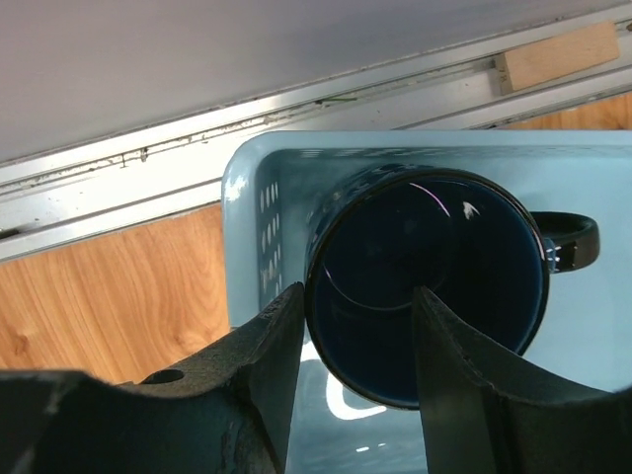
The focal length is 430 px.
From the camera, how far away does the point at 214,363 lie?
8.0cm

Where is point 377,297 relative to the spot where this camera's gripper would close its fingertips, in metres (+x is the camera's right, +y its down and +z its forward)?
(0.017, 0.012, 0.065)

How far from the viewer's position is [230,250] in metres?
0.151

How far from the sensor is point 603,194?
8.95 inches

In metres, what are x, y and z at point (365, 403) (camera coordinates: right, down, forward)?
(0.030, 0.098, 0.248)

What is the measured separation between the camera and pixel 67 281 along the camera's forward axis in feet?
0.742

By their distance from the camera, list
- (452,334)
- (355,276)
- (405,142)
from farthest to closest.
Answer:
(355,276) > (405,142) > (452,334)

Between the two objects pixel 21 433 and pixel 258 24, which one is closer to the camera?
pixel 21 433

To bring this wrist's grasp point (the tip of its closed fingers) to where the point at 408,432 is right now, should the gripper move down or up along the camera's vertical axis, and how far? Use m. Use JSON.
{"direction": "down", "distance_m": 0.099}

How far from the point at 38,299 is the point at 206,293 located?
8.1 cm

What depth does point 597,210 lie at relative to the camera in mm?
229

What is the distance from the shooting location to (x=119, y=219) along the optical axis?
0.784 ft

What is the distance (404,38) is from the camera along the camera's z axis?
254 mm

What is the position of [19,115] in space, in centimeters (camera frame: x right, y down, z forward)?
(-16.2, -6.7, 25.3)

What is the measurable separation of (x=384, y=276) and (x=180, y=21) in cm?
18.0

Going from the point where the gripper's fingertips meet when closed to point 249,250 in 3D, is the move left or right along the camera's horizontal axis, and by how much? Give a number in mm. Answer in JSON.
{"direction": "left", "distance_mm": 37}

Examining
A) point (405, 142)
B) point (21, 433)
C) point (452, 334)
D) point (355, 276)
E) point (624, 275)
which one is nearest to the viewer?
point (21, 433)

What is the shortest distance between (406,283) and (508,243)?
0.197 feet

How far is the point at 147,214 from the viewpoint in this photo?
239mm

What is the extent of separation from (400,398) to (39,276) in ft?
0.609

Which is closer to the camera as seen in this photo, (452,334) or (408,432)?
(452,334)

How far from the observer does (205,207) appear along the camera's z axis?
0.225 meters

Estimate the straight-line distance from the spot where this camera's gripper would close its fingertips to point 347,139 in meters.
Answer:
0.052

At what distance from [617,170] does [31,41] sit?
0.330m

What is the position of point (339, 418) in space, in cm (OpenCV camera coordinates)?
(1.4, 10.6, 24.8)

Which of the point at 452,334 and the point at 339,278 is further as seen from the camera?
the point at 339,278

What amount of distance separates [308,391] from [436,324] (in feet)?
0.535
